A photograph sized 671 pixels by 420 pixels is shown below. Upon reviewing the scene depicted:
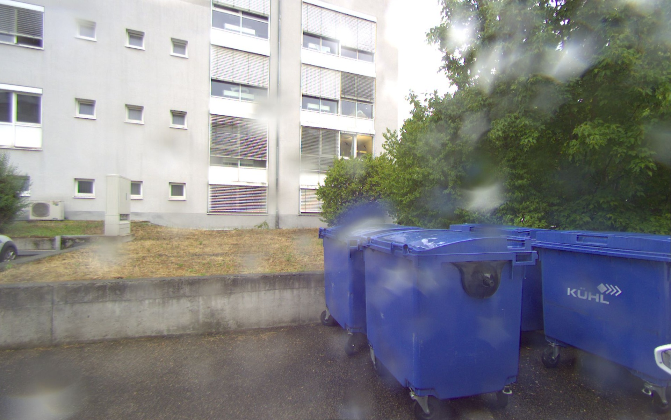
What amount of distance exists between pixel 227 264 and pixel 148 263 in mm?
1163

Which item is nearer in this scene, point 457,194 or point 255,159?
point 457,194

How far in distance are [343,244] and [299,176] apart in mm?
14412

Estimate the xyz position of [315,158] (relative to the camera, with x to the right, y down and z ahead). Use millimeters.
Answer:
(-1200, -2757, 18105)

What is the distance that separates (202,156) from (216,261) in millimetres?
11418

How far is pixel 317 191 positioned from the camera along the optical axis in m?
14.7

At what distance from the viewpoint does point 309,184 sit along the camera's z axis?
17.7 meters

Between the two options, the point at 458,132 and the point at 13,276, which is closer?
the point at 13,276

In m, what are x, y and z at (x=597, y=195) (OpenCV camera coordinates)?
(5.00, -0.32, 6.62)

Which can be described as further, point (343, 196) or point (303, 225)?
point (303, 225)

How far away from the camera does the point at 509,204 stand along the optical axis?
7.02m

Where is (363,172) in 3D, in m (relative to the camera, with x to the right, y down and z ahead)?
(0.97, -1.48, 13.13)

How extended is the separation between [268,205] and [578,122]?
1359cm

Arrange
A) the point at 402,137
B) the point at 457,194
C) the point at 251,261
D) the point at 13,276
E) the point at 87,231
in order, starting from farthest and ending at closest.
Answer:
1. the point at 87,231
2. the point at 402,137
3. the point at 457,194
4. the point at 251,261
5. the point at 13,276

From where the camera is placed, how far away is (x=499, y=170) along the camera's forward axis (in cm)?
715

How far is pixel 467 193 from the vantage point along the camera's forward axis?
26.0ft

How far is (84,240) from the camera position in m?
9.18

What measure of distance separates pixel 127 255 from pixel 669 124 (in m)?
9.91

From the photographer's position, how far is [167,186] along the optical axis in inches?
598

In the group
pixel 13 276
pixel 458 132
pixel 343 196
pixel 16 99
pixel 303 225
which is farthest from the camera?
pixel 16 99

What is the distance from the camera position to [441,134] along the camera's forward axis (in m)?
8.00

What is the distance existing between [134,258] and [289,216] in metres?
11.7

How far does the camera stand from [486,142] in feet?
30.7
